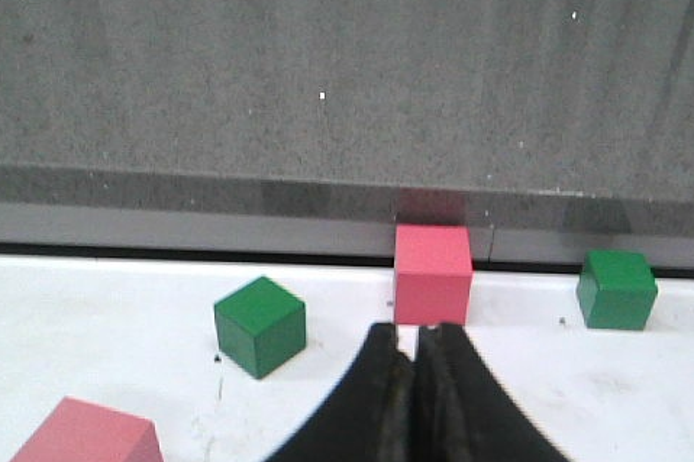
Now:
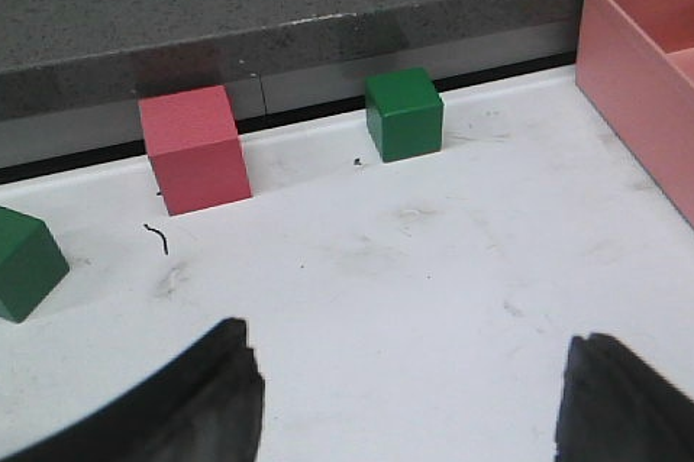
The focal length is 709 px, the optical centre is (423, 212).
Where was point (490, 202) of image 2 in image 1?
[686, 394]
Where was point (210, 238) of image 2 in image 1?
hidden
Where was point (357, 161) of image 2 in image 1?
[561, 320]
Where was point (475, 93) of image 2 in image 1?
[685, 288]
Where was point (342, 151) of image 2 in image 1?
[550, 308]
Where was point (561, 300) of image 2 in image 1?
out of view
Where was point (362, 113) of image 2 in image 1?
[574, 280]
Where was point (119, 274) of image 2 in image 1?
[343, 364]
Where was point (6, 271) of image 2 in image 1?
[268, 334]
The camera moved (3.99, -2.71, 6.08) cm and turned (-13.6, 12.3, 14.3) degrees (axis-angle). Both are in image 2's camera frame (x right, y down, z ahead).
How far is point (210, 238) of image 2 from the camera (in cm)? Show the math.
In image 1: hidden, so can't triangulate
Estimated depth ≈ 49.9 cm
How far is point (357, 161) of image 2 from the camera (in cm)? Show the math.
In image 1: (561, 320)
Lens distortion: small
Without the rotation = (561, 320) rotated by (13.6, -12.3, -14.3) degrees = (409, 134)
Disparity in x = 409 - 357 = 52 px
Pixels from centre = 409 - 423 = -14 px
Depth = (focal length * move right - pixels from centre * move ahead) / disparity = (709 * 3.99 - (-14) * 6.08) / 52 = (2828.91 - (-85.12)) / 52 = 2914.03 / 52 = 56.0 cm
